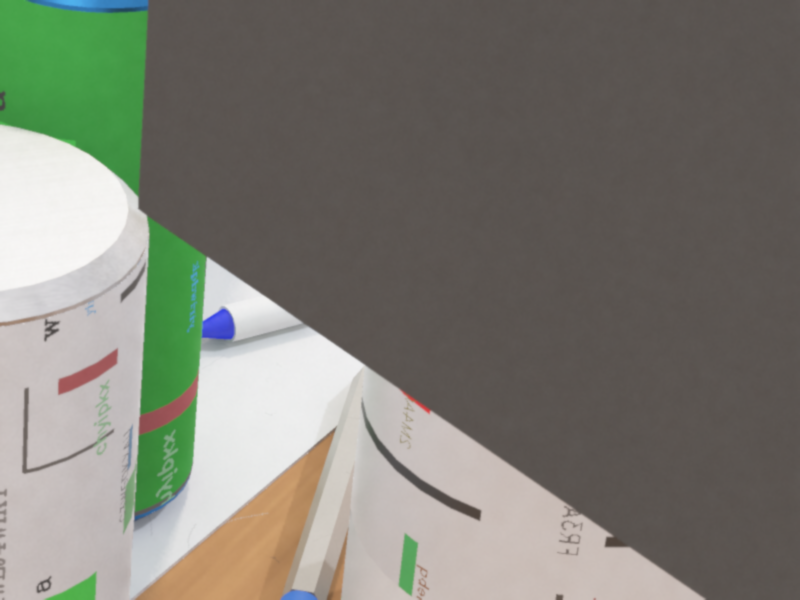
Query: How far would I have to move to get from point x=326, y=30 to point x=372, y=329 in a straight line? Report lengths in cm. A rough figure will do. Just the number.
Result: 4
Query: which is nearer, point x=623, y=1 or point x=66, y=513
Result: point x=623, y=1
Query: Is the camera more than 30 cm away from point x=388, y=515? Yes or no?
Result: yes
